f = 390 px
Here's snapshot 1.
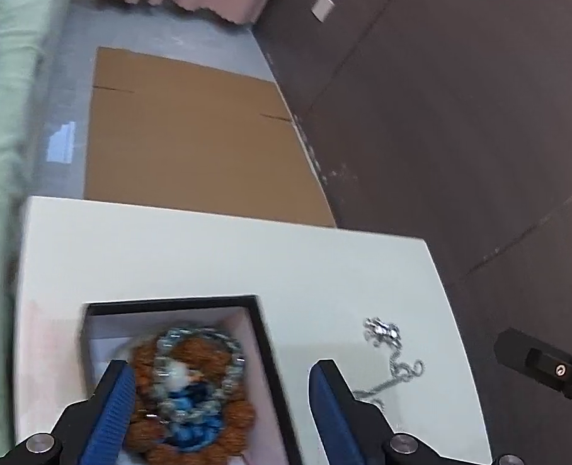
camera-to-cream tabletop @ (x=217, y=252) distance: 12.1 inches
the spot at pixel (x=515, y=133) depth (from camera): 26.8 inches
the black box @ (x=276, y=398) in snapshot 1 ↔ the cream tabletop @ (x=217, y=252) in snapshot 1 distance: 5.3 inches
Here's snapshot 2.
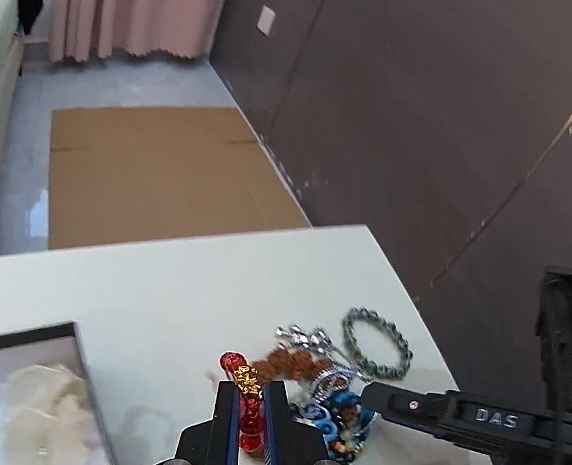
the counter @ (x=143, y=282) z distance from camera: 11.2 inches
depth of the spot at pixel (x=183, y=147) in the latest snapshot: 45.4 inches
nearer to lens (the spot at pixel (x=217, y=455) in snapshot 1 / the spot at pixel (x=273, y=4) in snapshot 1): the spot at pixel (x=217, y=455) in snapshot 1
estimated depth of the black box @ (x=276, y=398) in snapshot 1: 8.3 inches
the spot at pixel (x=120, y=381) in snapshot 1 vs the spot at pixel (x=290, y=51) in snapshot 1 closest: the spot at pixel (x=120, y=381) in snapshot 1
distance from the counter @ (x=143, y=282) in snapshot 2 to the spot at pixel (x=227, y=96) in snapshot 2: 52.5 inches
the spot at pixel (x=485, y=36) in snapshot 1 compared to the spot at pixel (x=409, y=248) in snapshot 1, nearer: the spot at pixel (x=409, y=248) in snapshot 1
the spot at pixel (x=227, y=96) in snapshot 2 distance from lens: 58.2 inches
